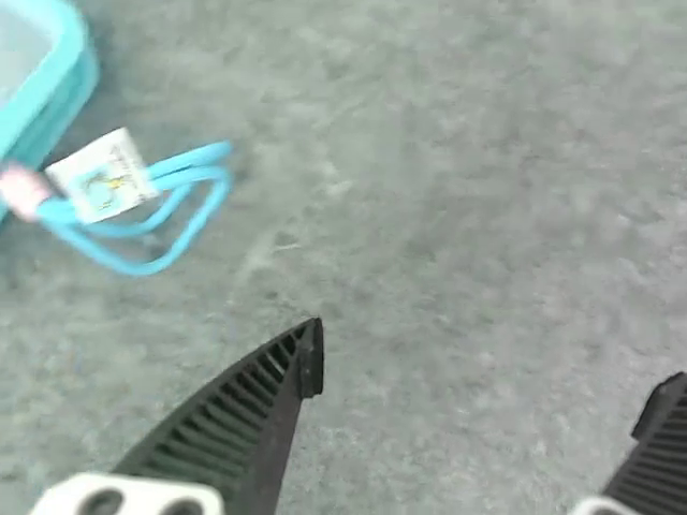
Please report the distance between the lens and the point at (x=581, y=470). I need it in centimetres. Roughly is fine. 28 cm
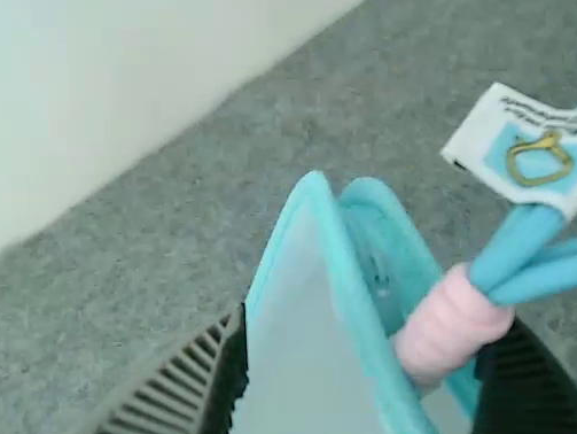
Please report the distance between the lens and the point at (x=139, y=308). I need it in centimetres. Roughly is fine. 34 cm
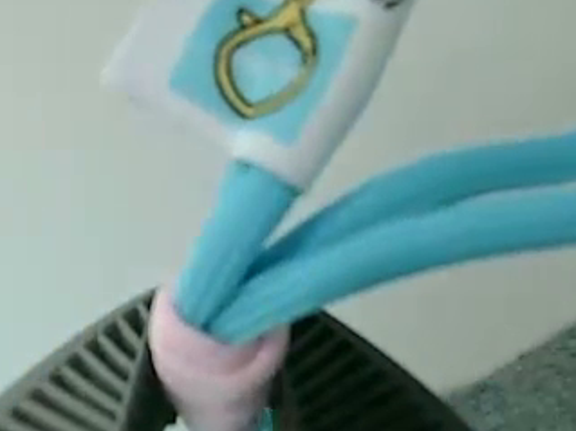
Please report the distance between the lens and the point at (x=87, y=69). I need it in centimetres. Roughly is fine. 41 cm
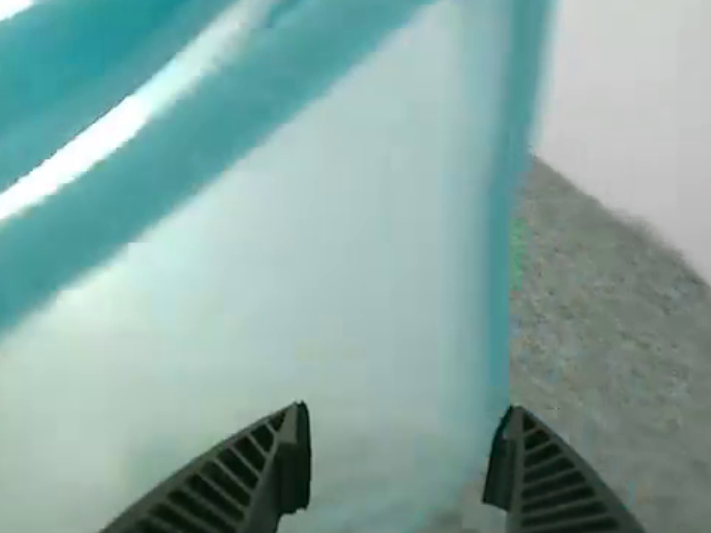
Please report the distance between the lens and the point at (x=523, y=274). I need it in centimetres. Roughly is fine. 42 cm
